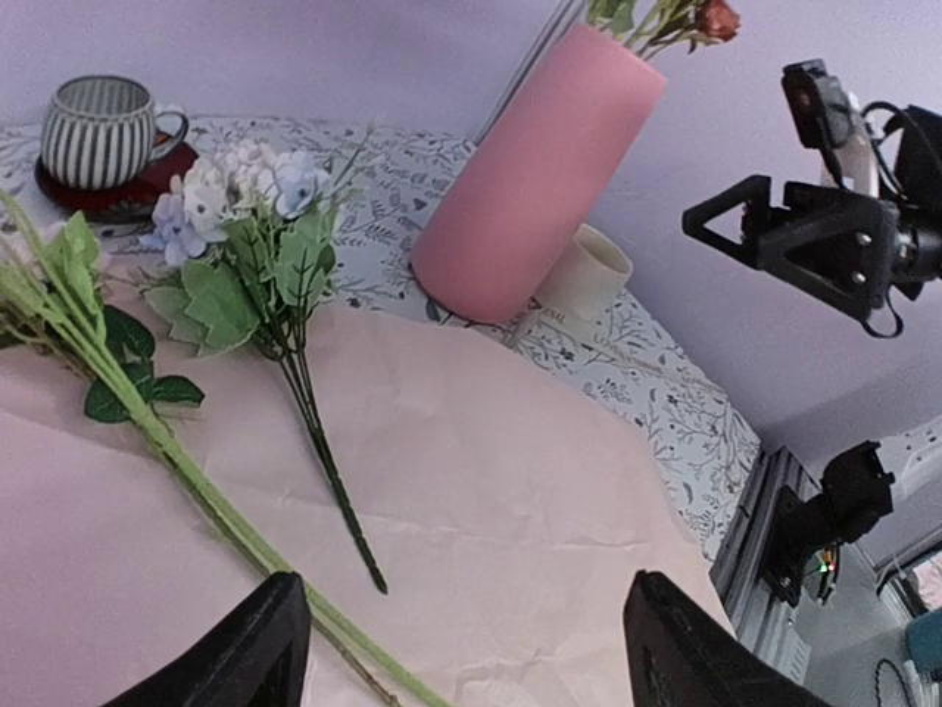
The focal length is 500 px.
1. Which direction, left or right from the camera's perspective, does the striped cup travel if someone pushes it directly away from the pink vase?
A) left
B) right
A
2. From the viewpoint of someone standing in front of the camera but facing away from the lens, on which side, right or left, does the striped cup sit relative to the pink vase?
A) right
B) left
B
